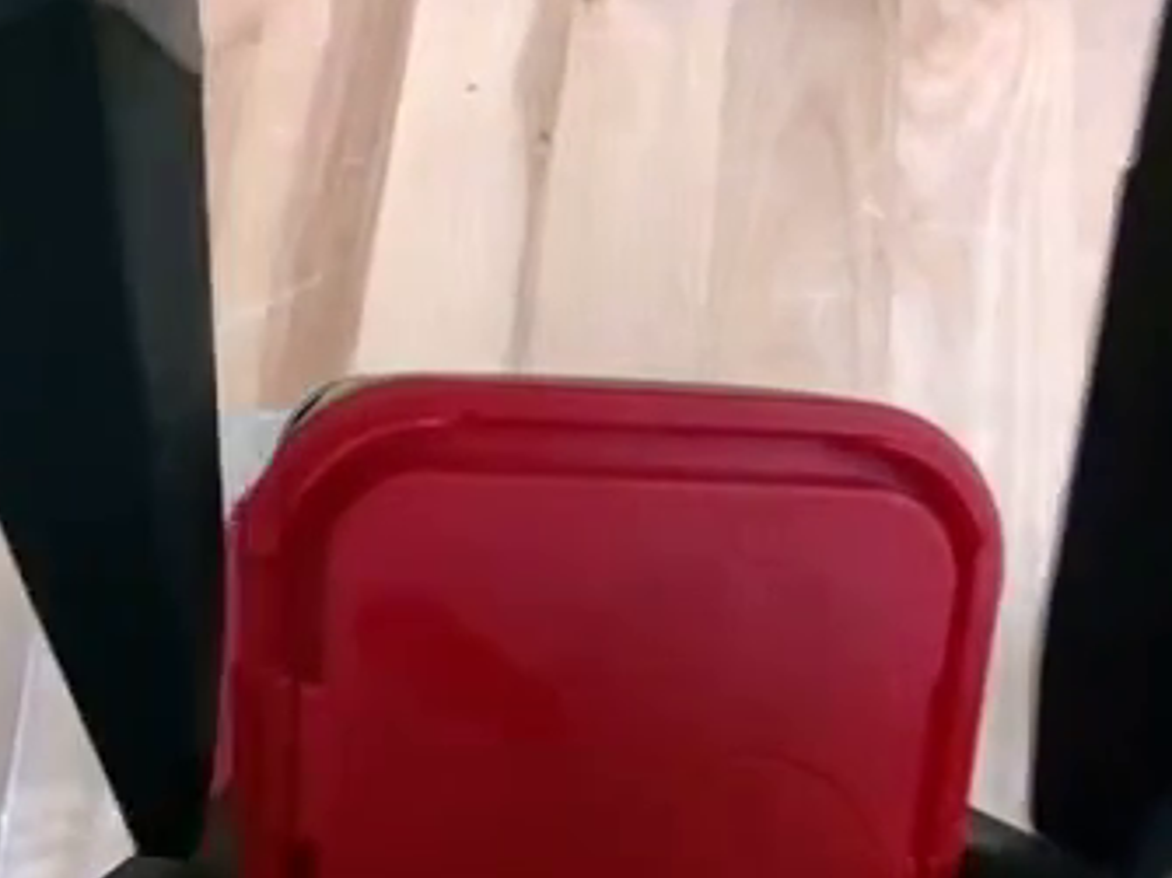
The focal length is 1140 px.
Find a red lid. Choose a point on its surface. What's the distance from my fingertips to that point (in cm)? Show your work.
Where the fingertips would meet: at (561, 793), depth ~ 10.9 cm
Red lid: at (617, 606), depth ~ 6.8 cm
Forward = object depth - fingertip depth = 6.8 - 10.9 = -4.1 cm
Right of the fingertips ~ -0.1 cm
Down from the fingertips ~ -1.8 cm
Total distance = sqrt(forward**2 + right**2 + down**2) = sqrt((-4.1)**2 + (-0.1)**2 + (-1.8)**2) = 4.5 cm
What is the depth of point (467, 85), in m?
0.34
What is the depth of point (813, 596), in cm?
6.9
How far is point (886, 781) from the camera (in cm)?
7.1
